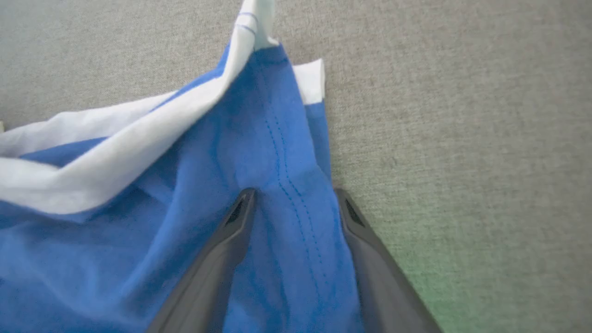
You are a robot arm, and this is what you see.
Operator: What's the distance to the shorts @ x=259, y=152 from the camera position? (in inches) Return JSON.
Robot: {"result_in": 4}
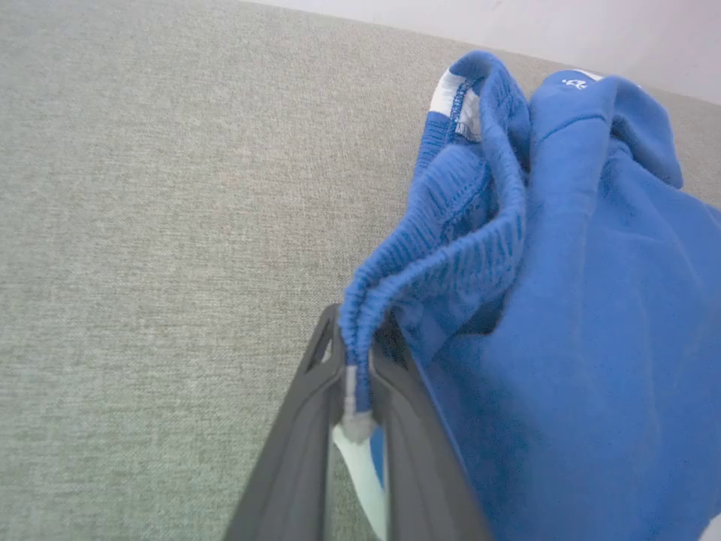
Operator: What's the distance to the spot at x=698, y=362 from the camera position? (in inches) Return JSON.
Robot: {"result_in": 6}
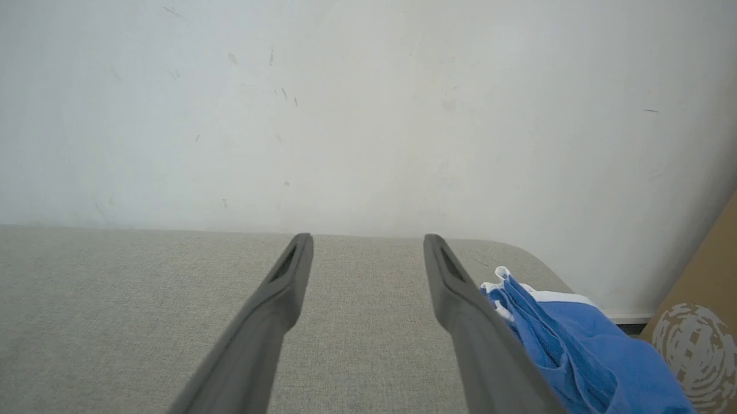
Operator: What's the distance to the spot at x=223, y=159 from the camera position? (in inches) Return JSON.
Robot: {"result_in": 22}
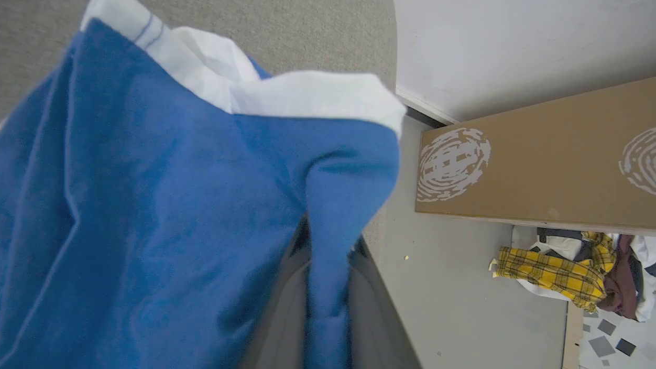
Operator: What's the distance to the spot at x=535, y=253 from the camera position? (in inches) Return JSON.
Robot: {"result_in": 34}
